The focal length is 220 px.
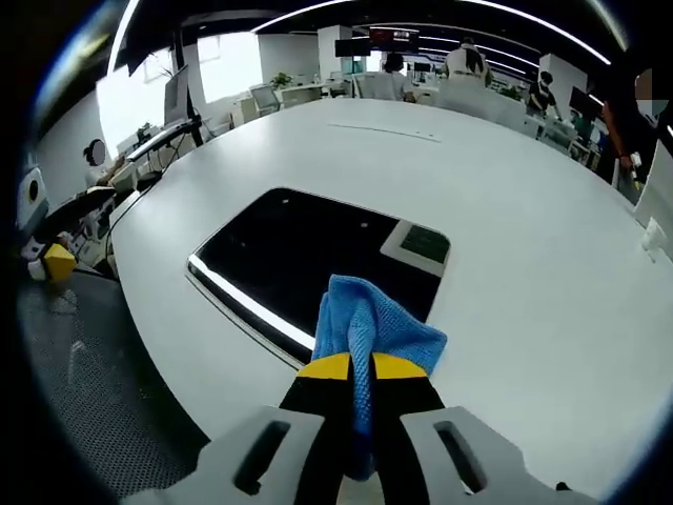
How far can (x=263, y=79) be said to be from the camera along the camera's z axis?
3.90 metres

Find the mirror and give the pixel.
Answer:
(315, 253)

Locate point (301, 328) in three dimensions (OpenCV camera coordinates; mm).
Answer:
(-32, 51, 140)

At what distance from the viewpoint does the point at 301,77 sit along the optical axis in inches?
132.79

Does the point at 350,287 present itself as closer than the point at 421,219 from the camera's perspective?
Yes

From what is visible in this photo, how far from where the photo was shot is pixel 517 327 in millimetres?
128

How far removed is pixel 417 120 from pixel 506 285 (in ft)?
1.98

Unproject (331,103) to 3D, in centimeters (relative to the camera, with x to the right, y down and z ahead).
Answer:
(-8.1, -70.2, 86.2)

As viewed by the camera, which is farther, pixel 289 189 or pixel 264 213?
pixel 289 189

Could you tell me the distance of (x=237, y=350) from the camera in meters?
0.13

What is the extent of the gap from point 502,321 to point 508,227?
0.428 ft

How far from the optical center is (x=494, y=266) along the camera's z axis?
17.2 centimetres

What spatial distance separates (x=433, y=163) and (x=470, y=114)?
83.5 centimetres

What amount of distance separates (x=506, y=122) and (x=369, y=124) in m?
0.80

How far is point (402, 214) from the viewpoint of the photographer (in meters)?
0.23

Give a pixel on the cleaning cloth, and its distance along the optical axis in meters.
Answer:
(368, 332), 0.114 meters

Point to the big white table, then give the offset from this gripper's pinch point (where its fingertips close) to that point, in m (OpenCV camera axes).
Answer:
(527, 242), offset (0.192, -0.067, 0.063)

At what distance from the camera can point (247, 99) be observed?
3205 mm

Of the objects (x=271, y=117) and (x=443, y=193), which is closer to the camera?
(x=443, y=193)

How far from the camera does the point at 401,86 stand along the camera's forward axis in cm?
169.0
